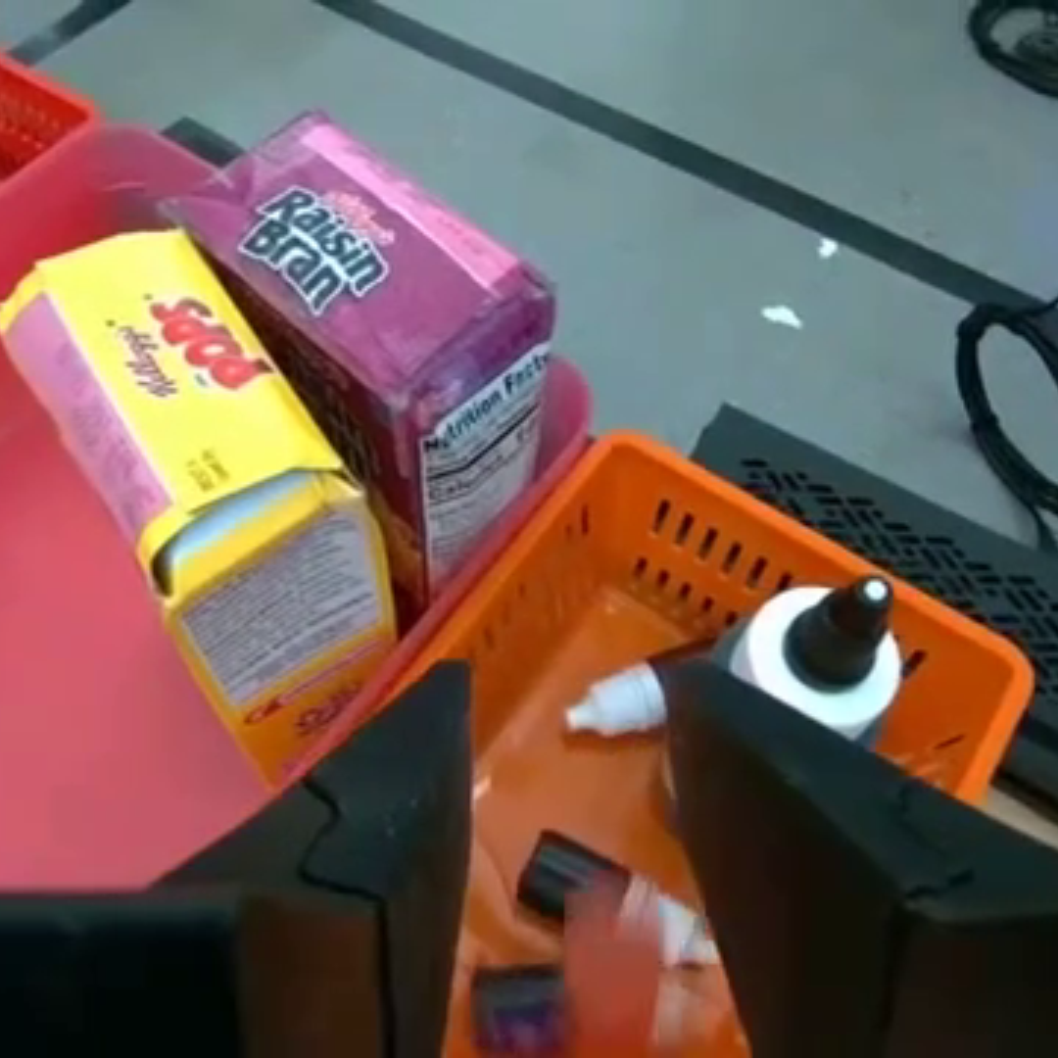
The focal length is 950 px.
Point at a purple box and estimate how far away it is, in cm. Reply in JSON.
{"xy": [398, 295], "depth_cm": 17.3}
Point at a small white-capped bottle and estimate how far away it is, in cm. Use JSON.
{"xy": [818, 653], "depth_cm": 16.2}
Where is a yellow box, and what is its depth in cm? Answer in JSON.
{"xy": [221, 504], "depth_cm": 14.9}
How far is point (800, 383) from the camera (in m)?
1.39
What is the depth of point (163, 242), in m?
0.18
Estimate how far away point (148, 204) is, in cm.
30.7
